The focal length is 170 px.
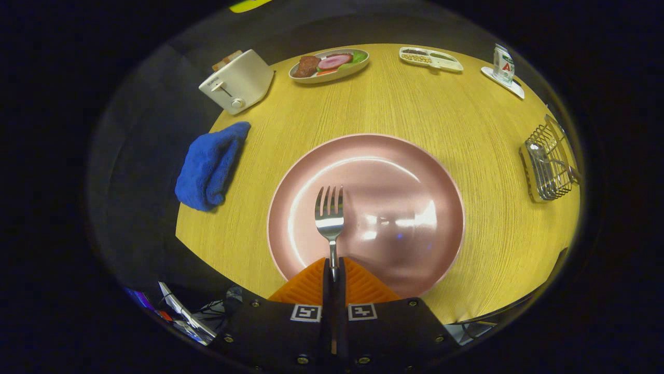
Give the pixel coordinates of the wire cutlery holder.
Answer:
(550,166)

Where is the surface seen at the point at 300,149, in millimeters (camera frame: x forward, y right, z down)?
(239, -54, -67)

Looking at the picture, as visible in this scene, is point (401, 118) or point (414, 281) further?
point (401, 118)

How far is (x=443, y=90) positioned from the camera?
0.201m

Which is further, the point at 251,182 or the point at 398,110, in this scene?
the point at 251,182

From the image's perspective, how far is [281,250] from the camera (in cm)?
17.3

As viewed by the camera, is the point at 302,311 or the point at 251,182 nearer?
the point at 302,311

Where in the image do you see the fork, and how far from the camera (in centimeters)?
[330,215], 15.3 centimeters

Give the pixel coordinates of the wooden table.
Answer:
(394,104)

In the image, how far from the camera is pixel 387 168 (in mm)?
180

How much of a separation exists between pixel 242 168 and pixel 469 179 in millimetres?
350

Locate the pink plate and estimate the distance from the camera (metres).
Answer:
(415, 171), 0.165 metres

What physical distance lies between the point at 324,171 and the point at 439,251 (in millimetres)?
165

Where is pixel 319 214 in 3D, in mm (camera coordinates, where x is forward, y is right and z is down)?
(156, -16, 27)

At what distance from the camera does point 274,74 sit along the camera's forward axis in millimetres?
399

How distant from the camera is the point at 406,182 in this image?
16.9 centimetres

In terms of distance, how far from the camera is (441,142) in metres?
0.177

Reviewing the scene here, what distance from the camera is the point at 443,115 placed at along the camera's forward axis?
0.616 ft

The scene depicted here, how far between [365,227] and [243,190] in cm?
20.4

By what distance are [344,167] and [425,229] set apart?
0.121 metres

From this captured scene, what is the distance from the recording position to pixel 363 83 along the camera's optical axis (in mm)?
258
